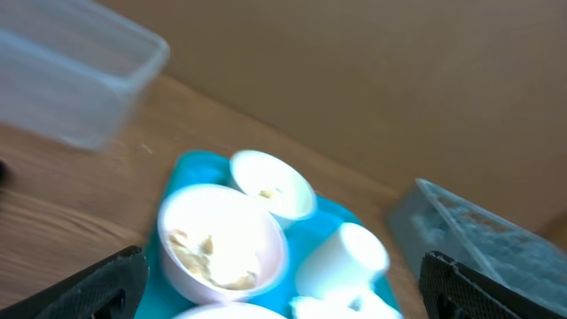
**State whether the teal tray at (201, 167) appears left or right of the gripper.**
left

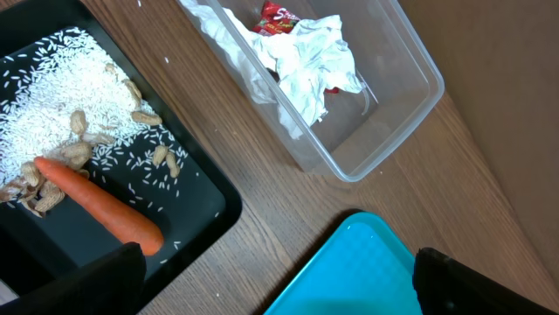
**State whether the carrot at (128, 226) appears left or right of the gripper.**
left

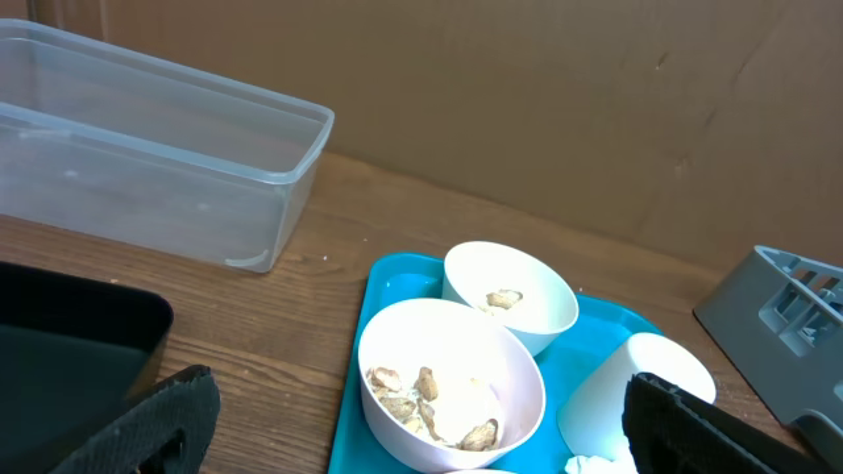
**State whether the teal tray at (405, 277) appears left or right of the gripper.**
left

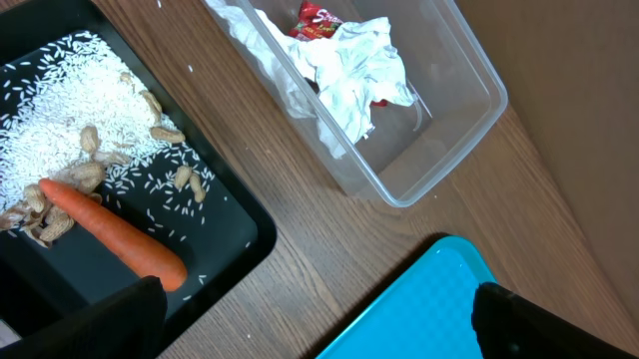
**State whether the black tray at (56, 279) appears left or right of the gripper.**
left

